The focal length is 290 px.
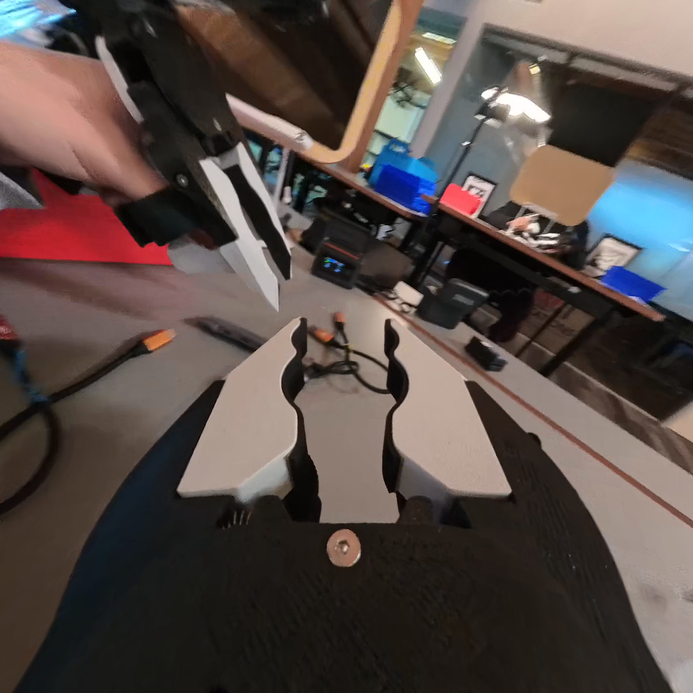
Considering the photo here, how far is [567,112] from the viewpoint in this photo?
1.141 meters

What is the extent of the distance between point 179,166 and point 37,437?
15.6cm

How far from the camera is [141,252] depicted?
0.295m

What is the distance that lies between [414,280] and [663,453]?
2516 millimetres

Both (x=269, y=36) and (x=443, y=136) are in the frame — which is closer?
(x=269, y=36)

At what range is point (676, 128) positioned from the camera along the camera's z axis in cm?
248.3

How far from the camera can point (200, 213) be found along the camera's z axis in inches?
6.22

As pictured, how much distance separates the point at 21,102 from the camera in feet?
0.422

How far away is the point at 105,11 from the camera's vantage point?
0.120 m

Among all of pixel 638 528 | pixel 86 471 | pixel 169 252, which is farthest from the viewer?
pixel 638 528

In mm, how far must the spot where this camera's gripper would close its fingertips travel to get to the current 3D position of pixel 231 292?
228

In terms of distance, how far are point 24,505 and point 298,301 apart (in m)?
0.295

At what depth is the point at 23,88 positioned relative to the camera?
128 mm

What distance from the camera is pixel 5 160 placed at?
0.147 m

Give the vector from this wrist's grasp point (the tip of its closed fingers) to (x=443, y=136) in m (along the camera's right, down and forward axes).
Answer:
(1.151, -2.469, 3.286)

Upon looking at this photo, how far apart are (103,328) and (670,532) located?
579 millimetres

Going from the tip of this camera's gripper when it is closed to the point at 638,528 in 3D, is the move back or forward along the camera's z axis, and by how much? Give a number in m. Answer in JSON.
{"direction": "forward", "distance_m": 0.143}

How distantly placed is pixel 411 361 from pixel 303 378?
0.133 feet

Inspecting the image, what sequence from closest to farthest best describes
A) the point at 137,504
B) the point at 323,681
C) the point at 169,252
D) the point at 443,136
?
1. the point at 323,681
2. the point at 137,504
3. the point at 169,252
4. the point at 443,136

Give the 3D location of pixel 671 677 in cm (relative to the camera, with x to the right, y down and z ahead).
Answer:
(20.9, 21.3, 18.7)

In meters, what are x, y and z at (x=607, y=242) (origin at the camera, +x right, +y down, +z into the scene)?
(1.797, -0.718, 1.998)

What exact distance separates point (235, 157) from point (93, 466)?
0.199 metres

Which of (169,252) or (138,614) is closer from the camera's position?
(138,614)

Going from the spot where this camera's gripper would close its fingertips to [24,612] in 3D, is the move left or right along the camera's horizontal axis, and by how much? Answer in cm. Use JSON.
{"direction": "left", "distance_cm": 11.9}

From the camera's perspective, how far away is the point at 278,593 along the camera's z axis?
45mm

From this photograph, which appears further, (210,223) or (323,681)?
(210,223)

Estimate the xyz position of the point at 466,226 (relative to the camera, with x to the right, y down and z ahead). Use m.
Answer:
(0.643, -0.641, 1.553)
